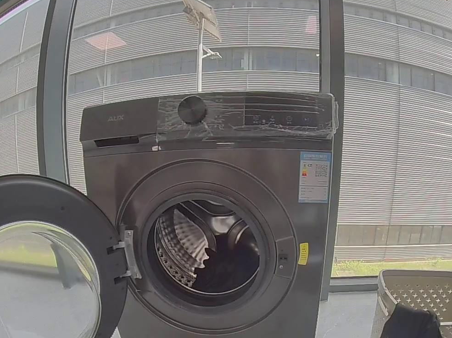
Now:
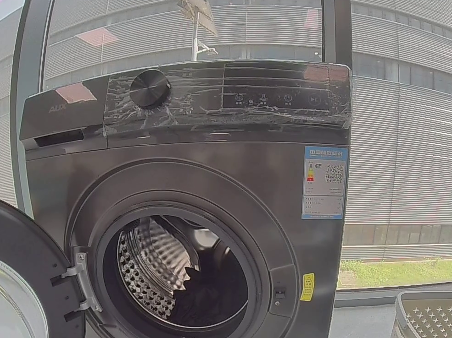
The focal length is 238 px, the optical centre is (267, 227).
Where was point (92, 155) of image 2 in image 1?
[144, 155]
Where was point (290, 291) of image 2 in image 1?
[291, 257]
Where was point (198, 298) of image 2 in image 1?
[217, 270]
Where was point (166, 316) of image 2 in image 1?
[190, 285]
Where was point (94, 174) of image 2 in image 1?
[146, 169]
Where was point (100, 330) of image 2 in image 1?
[137, 295]
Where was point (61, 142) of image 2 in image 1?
[119, 144]
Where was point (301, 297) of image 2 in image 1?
[298, 262]
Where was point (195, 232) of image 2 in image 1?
[213, 221]
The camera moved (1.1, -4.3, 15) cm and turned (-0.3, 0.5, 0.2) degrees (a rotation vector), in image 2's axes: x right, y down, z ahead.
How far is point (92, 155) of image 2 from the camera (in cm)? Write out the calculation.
Same point in image 1: (144, 155)
Lens distortion: too large to triangulate
Depth by eye ≈ 32.2 cm
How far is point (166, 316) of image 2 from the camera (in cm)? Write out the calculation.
Same point in image 1: (190, 285)
Lens distortion: too large to triangulate
Depth by eye ≈ 53.0 cm
